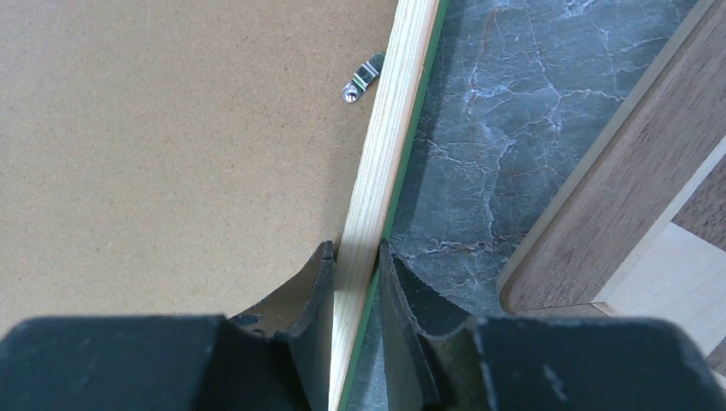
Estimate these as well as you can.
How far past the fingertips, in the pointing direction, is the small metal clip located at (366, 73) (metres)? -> 0.052 m
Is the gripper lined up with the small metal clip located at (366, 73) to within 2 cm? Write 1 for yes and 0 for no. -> 0
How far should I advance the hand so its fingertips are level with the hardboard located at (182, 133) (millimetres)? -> 55 mm
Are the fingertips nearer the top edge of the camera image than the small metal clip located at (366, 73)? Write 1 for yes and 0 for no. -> 0
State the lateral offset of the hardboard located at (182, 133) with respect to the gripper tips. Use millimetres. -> 83 mm to the left
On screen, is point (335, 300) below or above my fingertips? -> below
